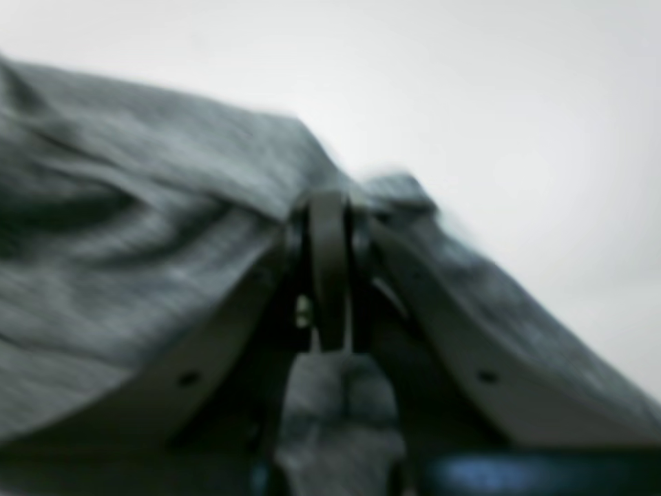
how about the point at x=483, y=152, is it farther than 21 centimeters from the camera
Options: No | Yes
No
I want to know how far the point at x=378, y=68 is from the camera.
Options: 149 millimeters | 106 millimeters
149 millimeters
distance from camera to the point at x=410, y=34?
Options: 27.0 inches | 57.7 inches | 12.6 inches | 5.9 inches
5.9 inches
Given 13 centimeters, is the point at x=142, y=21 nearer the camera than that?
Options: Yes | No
No
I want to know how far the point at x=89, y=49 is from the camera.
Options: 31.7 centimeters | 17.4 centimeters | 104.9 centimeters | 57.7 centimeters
17.4 centimeters
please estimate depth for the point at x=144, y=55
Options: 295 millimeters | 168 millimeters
168 millimeters
